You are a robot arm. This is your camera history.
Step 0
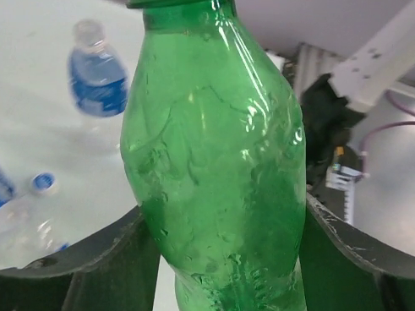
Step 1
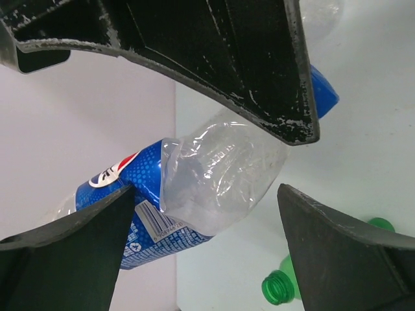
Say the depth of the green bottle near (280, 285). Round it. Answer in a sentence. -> In this image, the depth of the green bottle near (280, 285) is roughly 25 cm.
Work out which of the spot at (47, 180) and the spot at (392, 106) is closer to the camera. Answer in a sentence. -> Measured from the camera, the closer of the spot at (47, 180) and the spot at (392, 106) is the spot at (392, 106).
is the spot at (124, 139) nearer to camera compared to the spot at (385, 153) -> No.
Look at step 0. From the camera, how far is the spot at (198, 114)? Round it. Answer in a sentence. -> The spot at (198, 114) lies at roughly 9 cm from the camera.
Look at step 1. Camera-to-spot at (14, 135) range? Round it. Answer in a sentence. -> The spot at (14, 135) appears at a camera distance of 55 cm.
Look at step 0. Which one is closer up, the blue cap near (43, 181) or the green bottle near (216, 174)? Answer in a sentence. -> From the camera's viewpoint, the closer of the blue cap near (43, 181) and the green bottle near (216, 174) is the green bottle.
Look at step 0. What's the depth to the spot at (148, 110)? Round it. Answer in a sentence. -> The camera sees the spot at (148, 110) at a depth of 10 cm.
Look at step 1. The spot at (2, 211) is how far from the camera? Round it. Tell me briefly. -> The spot at (2, 211) sits 56 cm from the camera.
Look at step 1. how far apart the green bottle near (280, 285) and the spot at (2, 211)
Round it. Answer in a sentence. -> The distance separating the green bottle near (280, 285) and the spot at (2, 211) is roughly 61 cm.
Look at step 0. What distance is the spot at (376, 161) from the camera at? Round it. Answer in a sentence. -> The camera is separated from the spot at (376, 161) by 58 cm.
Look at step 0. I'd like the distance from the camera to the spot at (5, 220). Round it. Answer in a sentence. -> The estimated depth of the spot at (5, 220) from the camera is 39 cm.
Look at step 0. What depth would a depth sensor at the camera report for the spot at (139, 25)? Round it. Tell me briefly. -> The spot at (139, 25) sits 69 cm from the camera.
